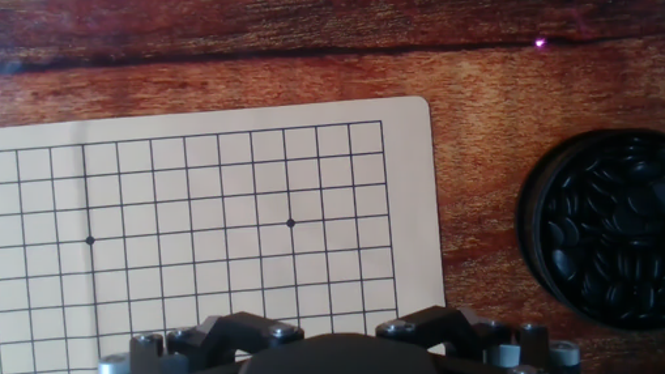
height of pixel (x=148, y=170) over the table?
0.000 m.
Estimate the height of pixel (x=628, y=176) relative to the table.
0.043 m.
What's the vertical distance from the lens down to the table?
0.426 m.
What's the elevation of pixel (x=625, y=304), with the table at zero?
0.043 m.
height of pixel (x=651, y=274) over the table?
0.044 m.
